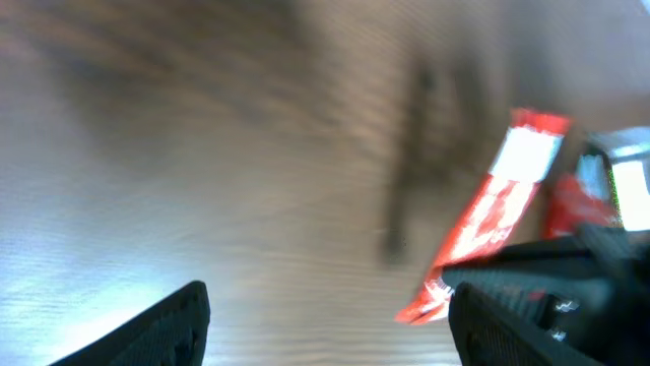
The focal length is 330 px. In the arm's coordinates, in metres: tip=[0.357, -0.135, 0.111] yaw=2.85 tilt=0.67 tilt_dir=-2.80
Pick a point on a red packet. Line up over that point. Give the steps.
Red packet: at (491, 217)
Where the gripper would land: (216, 225)
Gap right in the picture ≈ 0.132 m
Gap up in the picture ≈ 0.008 m
Picture right, in the arm's axes = (cos(yaw), sin(yaw)) = (cos(2.85), sin(2.85)) = (-0.958, 0.287)
Picture up, in the arm's axes = (-sin(yaw), cos(yaw)) = (-0.287, -0.958)
Move = gap right * picture right + gap up * picture up = 0.132 * (-0.958, 0.287) + 0.008 * (-0.287, -0.958) = (-0.129, 0.030) m
Goal = tip + move = (0.357, -0.135) + (-0.129, 0.030) = (0.228, -0.105) m
Length of the move = sqrt((-0.129)^2 + 0.030^2) = 0.132 m
Lined up already (within 0.02 m)? 0.132 >= 0.02, so no
